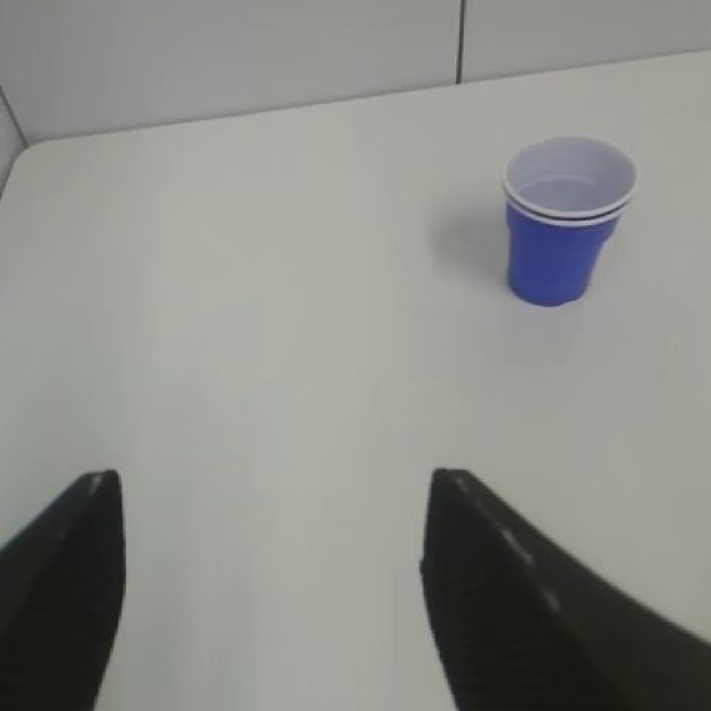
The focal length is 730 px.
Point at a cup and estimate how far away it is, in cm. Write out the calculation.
Position in the image: (559, 252)
Edges: (514, 293), (591, 138)
Apparent span = sqrt((591 - 514)**2 + (293 - 138)**2) = 173 px
True span ~ 10.4 cm
Depth = focal length * true span / apparent span = 730 * 10.4 / 173 = 43.9 cm
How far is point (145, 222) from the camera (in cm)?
59.3
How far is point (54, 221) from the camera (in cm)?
61.3
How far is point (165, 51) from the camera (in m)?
0.631
